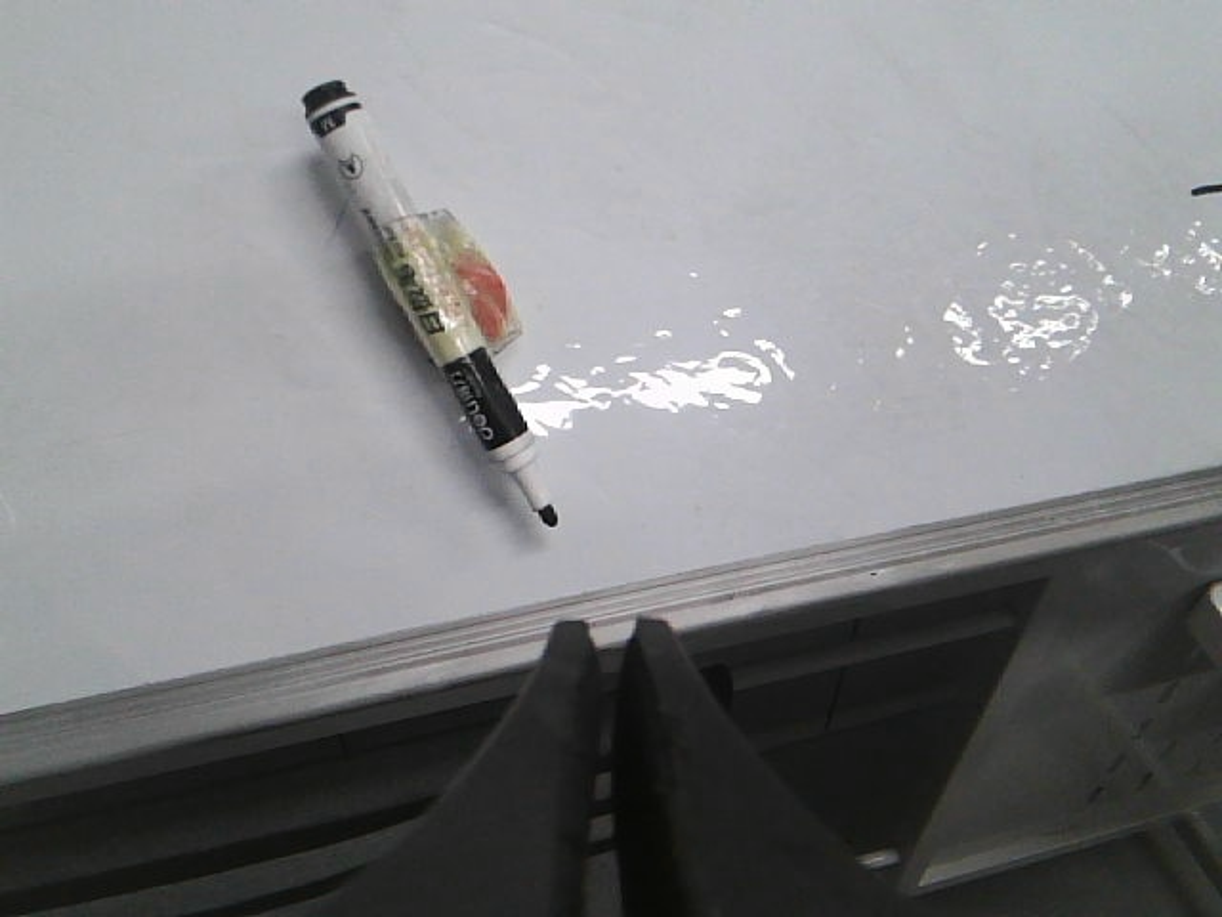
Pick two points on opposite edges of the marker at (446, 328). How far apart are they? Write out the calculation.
True span ≈ 13.3 cm
Opposite edges: (316, 89), (554, 525)
Span in pixels = √((554 − 316)² + (525 − 89)²) = 497 px
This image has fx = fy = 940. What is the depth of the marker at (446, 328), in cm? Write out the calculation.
Depth = focal length × true span / span in pixels = 940 × 13.3 / 497 = 25.2 cm
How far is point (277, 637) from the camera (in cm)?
27.6
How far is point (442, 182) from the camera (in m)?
0.279
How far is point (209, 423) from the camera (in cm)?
26.8
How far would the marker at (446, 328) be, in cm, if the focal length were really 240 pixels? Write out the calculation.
Depth = focal length × true span / span in pixels = 240 × 13.3 / 497 = 6.4 cm
